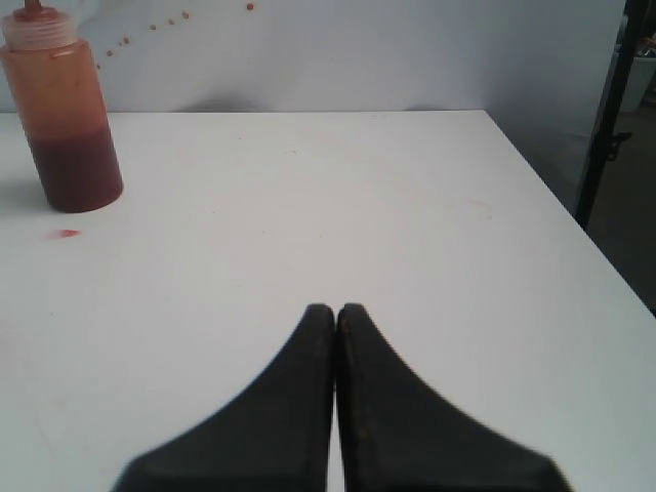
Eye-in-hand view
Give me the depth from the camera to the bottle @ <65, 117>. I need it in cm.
40.0 centimetres
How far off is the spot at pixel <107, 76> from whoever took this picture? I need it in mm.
689 millimetres
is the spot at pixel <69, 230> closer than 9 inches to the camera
no
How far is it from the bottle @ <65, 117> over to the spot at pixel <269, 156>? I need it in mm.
247 millimetres
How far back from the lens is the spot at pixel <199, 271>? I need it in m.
0.422 metres
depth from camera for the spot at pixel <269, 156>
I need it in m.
0.607 metres
